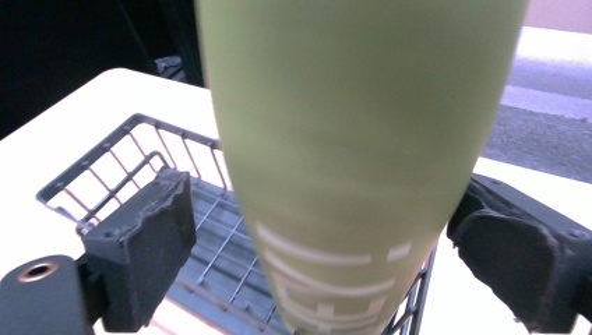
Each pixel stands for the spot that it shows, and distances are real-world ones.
[request] I want to know how far point (165, 23) is from point (212, 242).
[reply] roughly 1.391 metres
[request] dist point (49, 158) to point (123, 17)?
[reply] roughly 1.019 metres
[request] Compute the norm of the vector from point (567, 140) to point (159, 253).
[reply] roughly 1.607 metres
[request] Estimate the camera's range to point (165, 23).
[reply] roughly 1.330 metres
[request] Of the two, point (16, 120) and point (123, 17), which is closest to the camera?
[reply] point (16, 120)
[request] How far is point (212, 242) from me, looking through this camera?
[reply] roughly 0.237 metres
